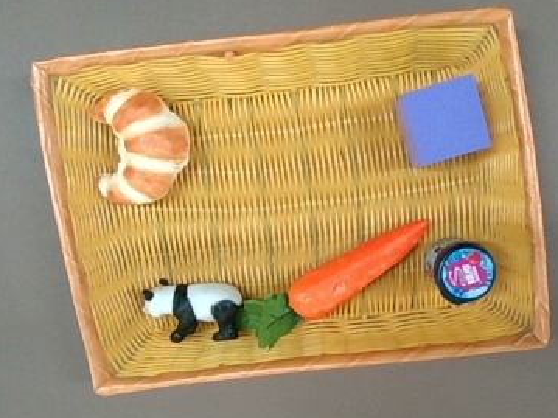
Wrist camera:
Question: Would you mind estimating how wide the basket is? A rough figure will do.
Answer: ~277 mm

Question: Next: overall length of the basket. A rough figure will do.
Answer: ~397 mm

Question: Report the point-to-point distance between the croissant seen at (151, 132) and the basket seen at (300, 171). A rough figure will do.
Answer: ~134 mm

